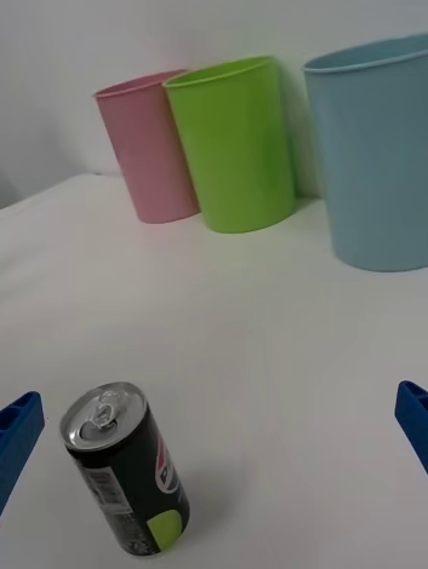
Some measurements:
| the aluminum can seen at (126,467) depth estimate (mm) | 268 |
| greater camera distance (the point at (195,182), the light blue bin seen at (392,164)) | point at (195,182) |
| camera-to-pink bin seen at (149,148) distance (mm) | 727 |
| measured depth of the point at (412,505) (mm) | 295 |
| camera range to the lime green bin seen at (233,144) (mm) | 628 |
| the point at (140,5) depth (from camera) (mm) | 787 |
